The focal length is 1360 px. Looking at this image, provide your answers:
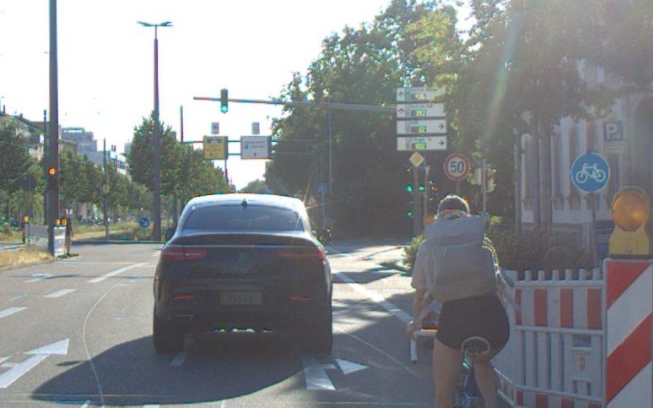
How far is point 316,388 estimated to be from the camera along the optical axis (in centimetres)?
1219

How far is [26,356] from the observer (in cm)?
1479

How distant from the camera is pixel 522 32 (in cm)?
3003

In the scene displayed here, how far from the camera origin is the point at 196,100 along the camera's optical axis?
5005cm

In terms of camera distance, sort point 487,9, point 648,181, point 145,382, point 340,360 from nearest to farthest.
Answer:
point 145,382 → point 340,360 → point 487,9 → point 648,181

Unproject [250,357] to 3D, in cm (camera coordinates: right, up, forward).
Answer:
(-83, -160, 1489)

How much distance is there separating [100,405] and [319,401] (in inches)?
71.1

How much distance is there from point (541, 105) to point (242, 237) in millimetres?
16260

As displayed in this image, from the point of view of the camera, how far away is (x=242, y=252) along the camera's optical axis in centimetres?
1419

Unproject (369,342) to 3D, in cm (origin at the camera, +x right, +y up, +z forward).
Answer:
(53, -163, 1678)

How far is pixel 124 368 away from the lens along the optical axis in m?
13.7

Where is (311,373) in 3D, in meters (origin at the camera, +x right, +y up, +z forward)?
(-0.15, -1.59, 13.39)

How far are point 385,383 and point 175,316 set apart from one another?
271cm

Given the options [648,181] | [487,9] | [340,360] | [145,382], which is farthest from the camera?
[648,181]

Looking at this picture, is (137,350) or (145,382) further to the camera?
(137,350)

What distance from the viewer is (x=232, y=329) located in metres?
14.6

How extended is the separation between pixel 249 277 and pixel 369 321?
6.54 m

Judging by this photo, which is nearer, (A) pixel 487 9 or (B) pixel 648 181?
(A) pixel 487 9

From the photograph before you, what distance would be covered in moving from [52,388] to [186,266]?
2.57 m

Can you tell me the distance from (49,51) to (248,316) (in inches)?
1498

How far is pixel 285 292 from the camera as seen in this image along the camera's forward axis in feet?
47.0

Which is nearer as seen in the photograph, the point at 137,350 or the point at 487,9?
the point at 137,350

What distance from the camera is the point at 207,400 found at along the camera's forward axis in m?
11.4
